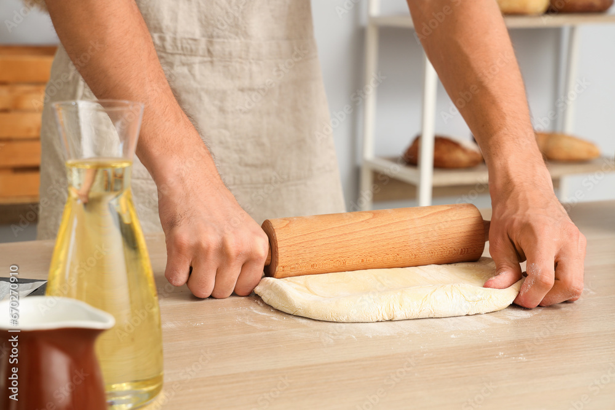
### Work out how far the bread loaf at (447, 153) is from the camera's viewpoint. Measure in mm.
Approx. 2052 millimetres.

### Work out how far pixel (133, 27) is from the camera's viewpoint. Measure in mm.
Approx. 956 millimetres.

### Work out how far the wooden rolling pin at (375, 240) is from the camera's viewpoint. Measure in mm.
Approx. 966 millimetres.

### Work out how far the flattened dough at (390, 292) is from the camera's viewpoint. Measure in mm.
Approx. 880 millimetres.

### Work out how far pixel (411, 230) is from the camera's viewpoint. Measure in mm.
Approx. 980 millimetres.

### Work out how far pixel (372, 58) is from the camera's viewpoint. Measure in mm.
Approx. 2132 millimetres.

